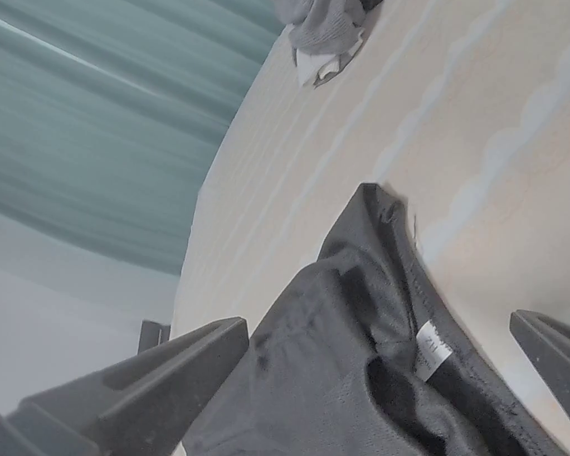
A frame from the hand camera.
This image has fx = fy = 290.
Question: Between pixel (174, 196) and pixel (142, 64), which is nearer the lens?
Answer: Pixel (142, 64).

Question: depth of pixel (425, 119)
Answer in inches.
Answer: 6.2in.

Question: More than 5.3in between the camera and pixel (315, 47)?
Answer: Yes.

